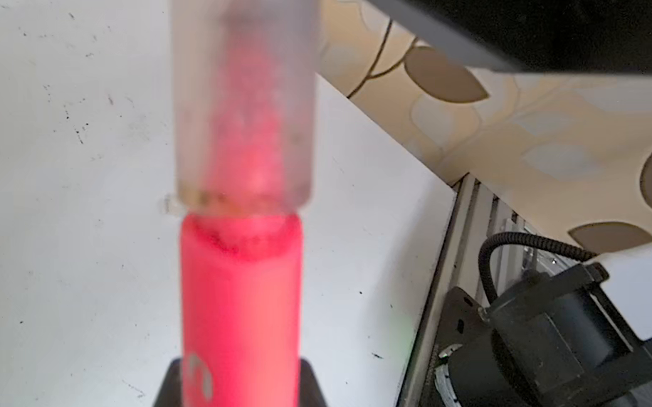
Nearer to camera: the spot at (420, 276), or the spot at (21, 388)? the spot at (21, 388)
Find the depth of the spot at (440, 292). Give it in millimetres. about 515mm
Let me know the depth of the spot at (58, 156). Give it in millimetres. about 342mm
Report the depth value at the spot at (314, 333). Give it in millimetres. about 401mm
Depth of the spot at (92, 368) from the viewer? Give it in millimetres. about 288mm
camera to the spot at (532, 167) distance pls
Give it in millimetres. about 667mm
